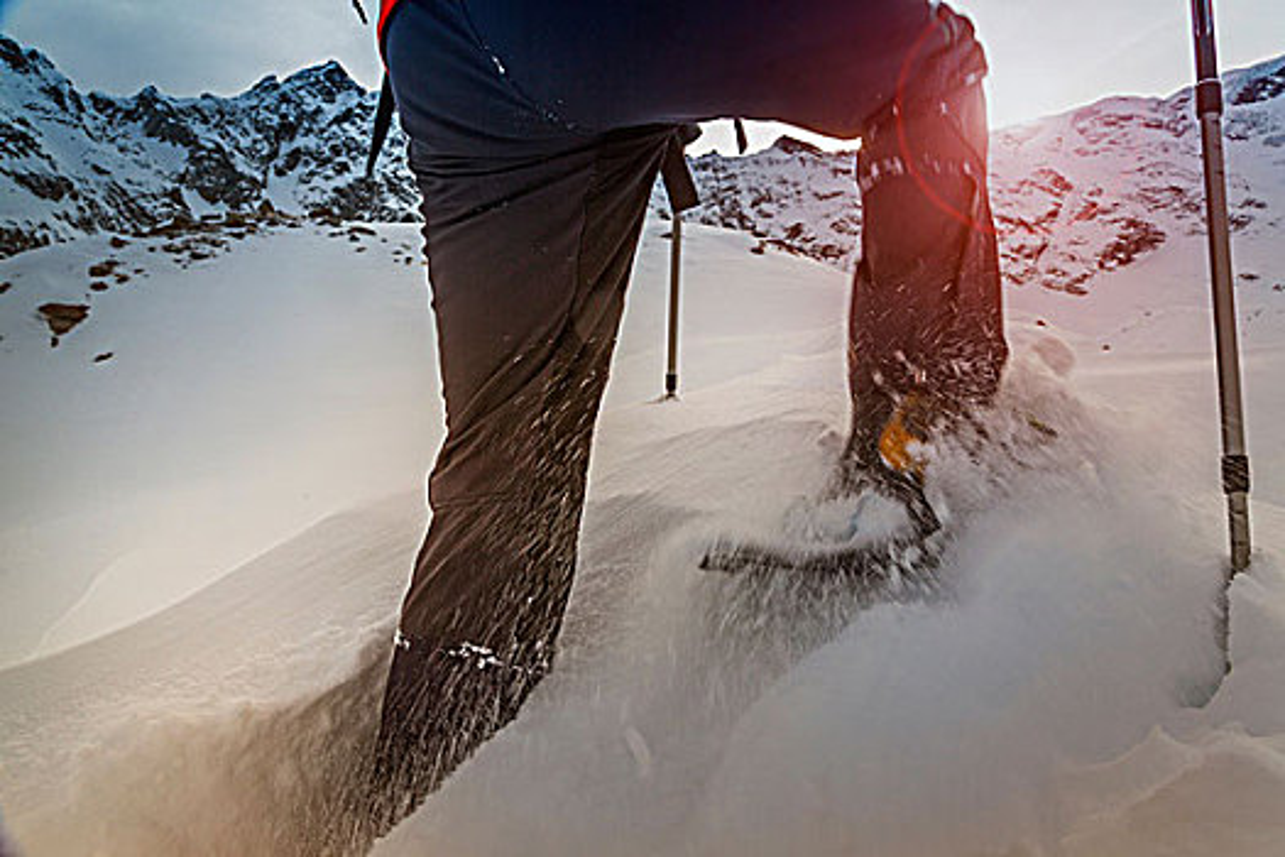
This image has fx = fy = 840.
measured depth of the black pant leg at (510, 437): 77.7 centimeters
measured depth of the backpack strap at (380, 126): 95.2 centimeters
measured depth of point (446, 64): 76.2 centimeters
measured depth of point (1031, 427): 97.0 centimeters
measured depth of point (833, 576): 82.5 centimeters
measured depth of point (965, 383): 92.6 centimeters
